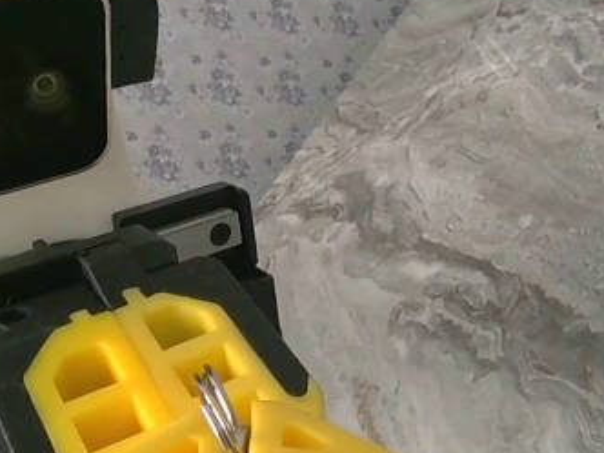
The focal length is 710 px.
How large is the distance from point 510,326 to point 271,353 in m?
0.33

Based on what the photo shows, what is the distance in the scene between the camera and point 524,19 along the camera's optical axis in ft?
2.12

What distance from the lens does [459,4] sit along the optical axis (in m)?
0.76

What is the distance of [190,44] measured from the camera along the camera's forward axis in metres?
0.79

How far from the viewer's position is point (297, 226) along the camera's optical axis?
0.69 m

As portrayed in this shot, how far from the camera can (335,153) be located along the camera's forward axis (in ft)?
2.40

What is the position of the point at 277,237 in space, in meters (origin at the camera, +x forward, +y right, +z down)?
(0.703, -0.025, 0.010)

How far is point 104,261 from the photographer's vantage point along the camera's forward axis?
0.14m

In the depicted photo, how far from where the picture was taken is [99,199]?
16.2cm

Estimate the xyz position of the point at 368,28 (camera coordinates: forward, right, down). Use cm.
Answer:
(90.5, 8.4, -25.4)

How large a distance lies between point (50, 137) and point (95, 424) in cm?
5.9

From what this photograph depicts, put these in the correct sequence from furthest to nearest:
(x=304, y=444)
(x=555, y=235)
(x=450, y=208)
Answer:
(x=450, y=208) → (x=555, y=235) → (x=304, y=444)

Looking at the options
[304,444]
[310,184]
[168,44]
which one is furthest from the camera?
[168,44]

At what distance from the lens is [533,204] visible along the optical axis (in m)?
0.49

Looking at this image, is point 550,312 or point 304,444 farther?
point 550,312

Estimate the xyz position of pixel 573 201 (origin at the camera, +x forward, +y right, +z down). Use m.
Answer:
(0.462, 0.169, -0.017)

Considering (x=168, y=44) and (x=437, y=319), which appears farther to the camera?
(x=168, y=44)

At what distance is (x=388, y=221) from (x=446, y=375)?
0.574ft

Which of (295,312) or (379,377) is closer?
(379,377)

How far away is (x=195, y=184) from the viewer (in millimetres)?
817

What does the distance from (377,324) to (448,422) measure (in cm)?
11.0

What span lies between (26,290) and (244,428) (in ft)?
0.25

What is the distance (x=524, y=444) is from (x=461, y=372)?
6.5 cm
